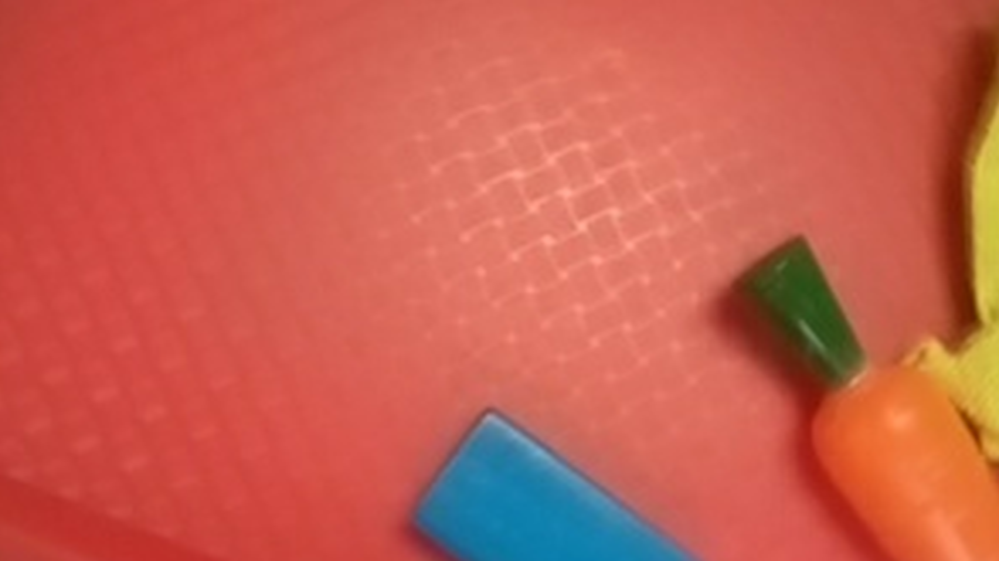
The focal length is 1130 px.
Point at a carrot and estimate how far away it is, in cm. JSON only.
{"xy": [902, 460], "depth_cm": 22.9}
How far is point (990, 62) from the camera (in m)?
0.26
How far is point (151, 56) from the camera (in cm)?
24.5
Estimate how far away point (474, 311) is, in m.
0.25
